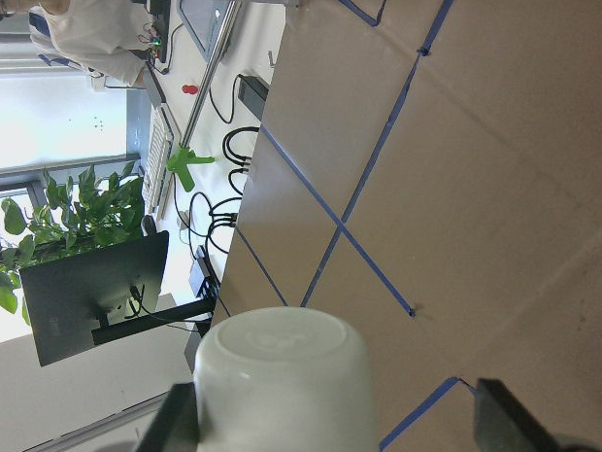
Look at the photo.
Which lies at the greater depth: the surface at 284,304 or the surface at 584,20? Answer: surface at 284,304
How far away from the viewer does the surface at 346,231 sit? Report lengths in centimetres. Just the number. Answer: 62.0
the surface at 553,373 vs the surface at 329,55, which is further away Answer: surface at 329,55
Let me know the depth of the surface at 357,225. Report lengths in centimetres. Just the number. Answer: 59.6
